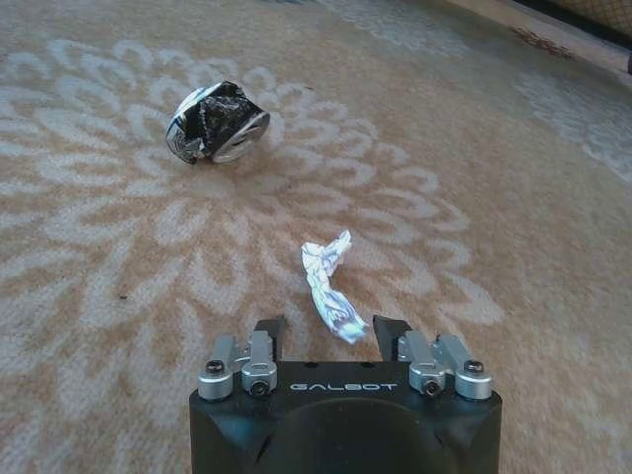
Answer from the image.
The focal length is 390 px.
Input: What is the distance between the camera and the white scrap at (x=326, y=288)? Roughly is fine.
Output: roughly 9 inches
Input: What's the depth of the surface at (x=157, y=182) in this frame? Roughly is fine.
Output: roughly 11 inches
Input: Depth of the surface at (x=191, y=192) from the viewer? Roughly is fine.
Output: roughly 11 inches
